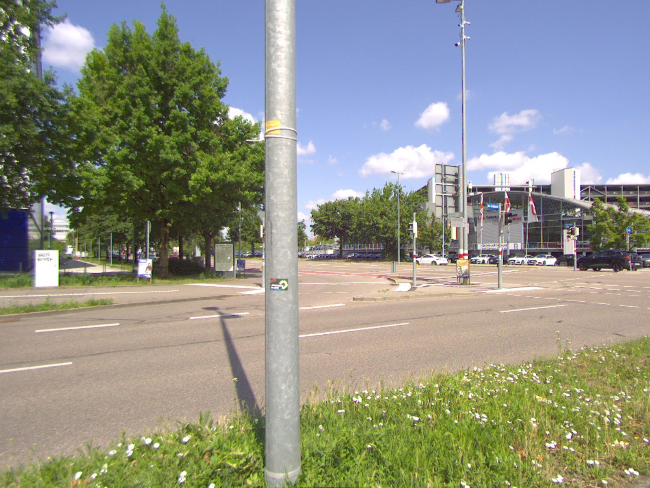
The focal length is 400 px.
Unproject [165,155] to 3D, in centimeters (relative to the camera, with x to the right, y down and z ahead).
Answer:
(-822, -437, 2074)

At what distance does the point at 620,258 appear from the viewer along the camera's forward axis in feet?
93.4

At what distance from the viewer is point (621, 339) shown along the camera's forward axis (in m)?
5.75

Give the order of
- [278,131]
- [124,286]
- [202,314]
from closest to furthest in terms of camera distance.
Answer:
[278,131] → [202,314] → [124,286]

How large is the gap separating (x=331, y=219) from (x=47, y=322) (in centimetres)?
6377

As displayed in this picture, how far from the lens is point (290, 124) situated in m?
2.21

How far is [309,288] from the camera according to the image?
17.1m

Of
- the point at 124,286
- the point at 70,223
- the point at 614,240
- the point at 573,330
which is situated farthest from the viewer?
the point at 614,240

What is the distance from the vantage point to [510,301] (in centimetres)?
1129

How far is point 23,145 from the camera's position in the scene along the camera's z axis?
18547 mm

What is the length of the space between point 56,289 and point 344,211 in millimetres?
63231

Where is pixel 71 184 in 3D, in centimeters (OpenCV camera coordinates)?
(-1346, -304, 2145)

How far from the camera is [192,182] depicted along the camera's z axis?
2128cm

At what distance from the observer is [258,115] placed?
6.99ft

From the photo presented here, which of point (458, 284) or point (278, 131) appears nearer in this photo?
point (278, 131)

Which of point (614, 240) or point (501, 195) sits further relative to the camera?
point (501, 195)

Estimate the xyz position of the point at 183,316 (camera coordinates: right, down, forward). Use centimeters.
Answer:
(-323, 160, 918)

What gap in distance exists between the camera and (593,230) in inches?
1550

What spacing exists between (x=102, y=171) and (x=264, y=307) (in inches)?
591

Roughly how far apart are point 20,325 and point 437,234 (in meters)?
53.6

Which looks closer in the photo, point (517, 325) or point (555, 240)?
point (517, 325)

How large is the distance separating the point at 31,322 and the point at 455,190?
19.6m

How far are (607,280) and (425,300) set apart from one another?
12810 mm
